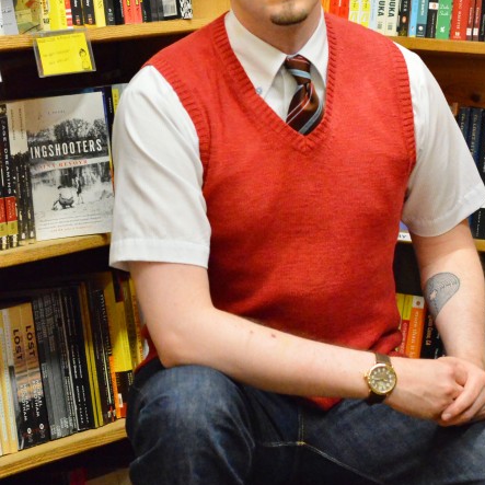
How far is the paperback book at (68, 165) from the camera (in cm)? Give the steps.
Endpoints: (64, 96), (76, 236)
Actual span ≈ 20.1 cm
Span in the image = √((76 - 64)² + (236 - 96)²) = 141 px
Focal length ≈ 2240 px
Depth = focal length · actual span / span in the image = 2240 · 20.1 / 141 = 319.3 cm
